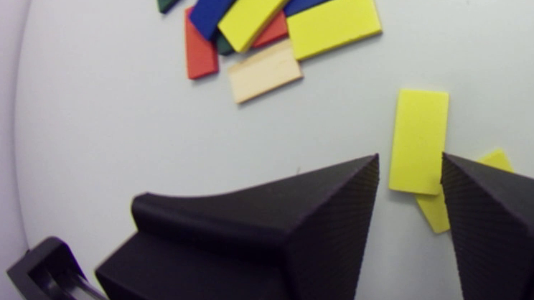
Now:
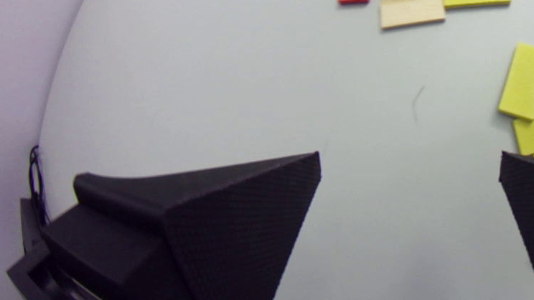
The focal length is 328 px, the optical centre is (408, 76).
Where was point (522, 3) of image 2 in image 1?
[405, 25]
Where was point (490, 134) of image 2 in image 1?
[392, 213]
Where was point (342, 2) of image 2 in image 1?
[192, 78]
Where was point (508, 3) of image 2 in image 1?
[380, 33]
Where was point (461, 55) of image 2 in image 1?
[332, 120]
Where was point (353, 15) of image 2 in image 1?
[208, 90]
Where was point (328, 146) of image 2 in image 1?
hidden
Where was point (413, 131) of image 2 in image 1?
hidden
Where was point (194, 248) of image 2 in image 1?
on the gripper
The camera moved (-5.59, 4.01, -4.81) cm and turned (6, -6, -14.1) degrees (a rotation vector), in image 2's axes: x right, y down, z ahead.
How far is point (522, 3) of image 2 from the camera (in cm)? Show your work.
Match in image 1: (405, 25)
Lens distortion: too large to triangulate
Depth by eye ≈ 19.1 cm
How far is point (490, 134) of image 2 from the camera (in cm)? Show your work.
Match in image 1: (392, 213)
Lens distortion: too large to triangulate
Depth by eye ≈ 17.9 cm
